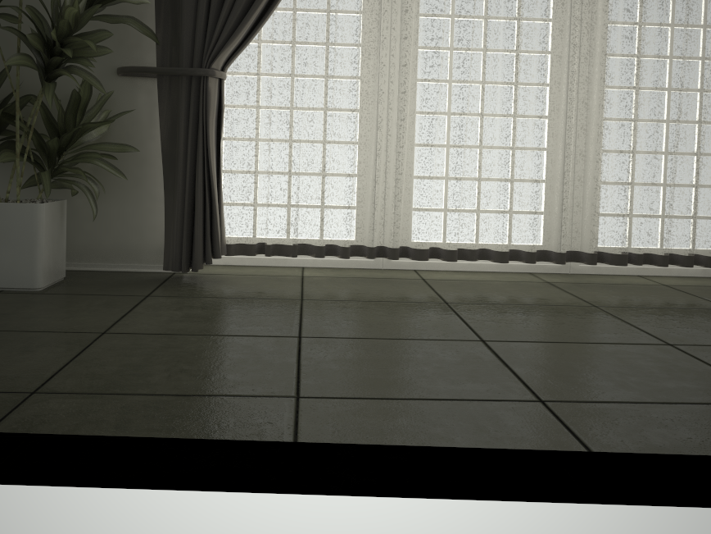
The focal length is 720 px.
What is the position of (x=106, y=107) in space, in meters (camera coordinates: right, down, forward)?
(-1.19, -0.76, 3.38)

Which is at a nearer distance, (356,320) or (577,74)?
(356,320)

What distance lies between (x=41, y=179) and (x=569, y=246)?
96.8 inches

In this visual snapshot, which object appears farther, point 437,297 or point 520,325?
point 437,297

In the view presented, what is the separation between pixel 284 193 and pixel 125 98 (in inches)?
35.0

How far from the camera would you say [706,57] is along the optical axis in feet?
11.3

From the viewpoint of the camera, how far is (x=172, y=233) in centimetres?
328

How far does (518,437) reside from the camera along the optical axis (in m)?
1.55

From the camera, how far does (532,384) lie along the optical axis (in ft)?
6.31

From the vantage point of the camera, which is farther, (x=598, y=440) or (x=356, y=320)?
(x=356, y=320)

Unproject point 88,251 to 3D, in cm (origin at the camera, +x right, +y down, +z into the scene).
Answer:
(-129, -7, 347)

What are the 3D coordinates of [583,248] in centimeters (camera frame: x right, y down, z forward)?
(112, -9, 358)

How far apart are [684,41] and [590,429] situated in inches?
99.4

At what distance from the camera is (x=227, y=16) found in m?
3.07

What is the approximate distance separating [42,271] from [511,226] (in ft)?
7.04

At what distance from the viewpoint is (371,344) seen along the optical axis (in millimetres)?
2260

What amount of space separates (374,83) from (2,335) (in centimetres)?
201

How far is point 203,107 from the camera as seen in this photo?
10.2 ft

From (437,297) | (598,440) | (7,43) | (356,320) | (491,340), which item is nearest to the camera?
(598,440)

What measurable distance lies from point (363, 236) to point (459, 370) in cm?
159

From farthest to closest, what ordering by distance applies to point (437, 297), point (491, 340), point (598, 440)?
point (437, 297), point (491, 340), point (598, 440)

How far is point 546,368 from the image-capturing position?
2074 millimetres

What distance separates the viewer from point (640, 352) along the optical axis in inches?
90.4
